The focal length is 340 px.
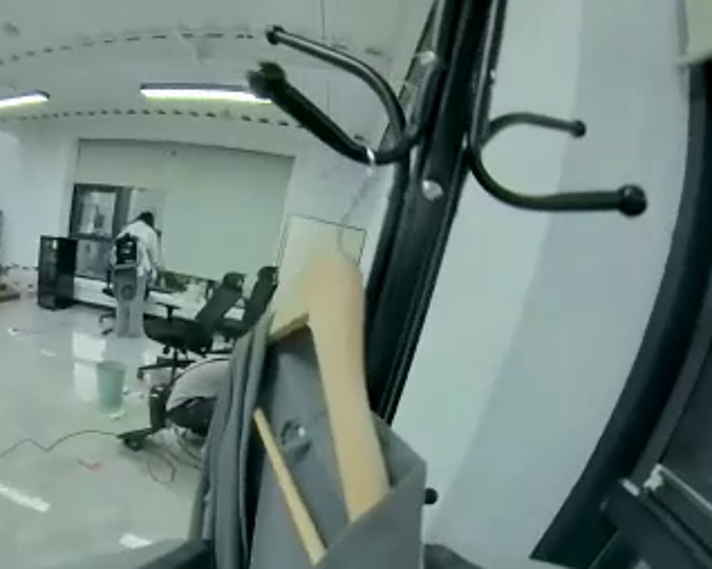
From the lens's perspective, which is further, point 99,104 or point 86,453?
point 99,104

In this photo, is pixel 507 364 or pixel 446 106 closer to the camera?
pixel 446 106

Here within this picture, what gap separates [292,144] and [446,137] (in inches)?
183.04

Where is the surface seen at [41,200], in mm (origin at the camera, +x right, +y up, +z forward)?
(-4665, 1597, 3990)

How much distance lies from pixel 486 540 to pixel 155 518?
1.490 m

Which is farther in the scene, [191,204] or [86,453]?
[191,204]

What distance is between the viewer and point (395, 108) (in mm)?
262

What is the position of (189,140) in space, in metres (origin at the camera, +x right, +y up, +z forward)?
(-2.185, 2.068, 4.296)

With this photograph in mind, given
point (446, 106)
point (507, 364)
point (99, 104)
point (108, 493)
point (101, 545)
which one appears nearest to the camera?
point (446, 106)

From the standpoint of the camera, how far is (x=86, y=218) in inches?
165.97

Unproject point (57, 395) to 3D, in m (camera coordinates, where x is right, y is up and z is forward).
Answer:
(-2.224, -0.704, 1.840)

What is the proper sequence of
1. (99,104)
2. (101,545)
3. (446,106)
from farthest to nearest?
(99,104), (101,545), (446,106)

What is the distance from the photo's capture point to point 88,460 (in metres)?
1.344

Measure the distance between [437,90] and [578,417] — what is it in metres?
0.475

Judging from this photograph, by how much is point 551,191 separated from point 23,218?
6.475 m

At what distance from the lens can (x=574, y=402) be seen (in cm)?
44.1

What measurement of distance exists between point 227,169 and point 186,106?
0.984 metres

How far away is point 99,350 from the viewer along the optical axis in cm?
279.4

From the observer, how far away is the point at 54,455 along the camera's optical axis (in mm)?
1271

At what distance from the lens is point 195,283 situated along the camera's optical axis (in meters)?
4.440

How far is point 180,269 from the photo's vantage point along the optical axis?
4.408m

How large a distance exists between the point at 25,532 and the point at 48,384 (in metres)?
1.579

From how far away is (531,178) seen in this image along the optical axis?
0.504 meters
